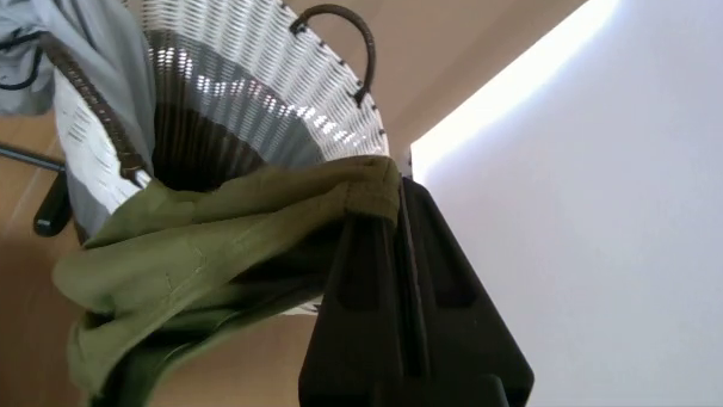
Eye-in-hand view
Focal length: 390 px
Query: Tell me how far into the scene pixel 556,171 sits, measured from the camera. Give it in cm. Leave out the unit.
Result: 74.7
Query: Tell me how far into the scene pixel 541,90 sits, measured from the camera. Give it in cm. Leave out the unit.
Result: 81.9
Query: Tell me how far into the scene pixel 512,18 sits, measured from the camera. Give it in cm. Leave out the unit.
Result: 82.9
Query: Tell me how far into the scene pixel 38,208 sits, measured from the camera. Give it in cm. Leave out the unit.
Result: 61.9
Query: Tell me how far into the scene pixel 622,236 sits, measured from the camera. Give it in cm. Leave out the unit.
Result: 62.3
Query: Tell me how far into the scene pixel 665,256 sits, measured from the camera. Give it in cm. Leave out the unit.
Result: 57.0
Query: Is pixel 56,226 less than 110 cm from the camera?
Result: yes
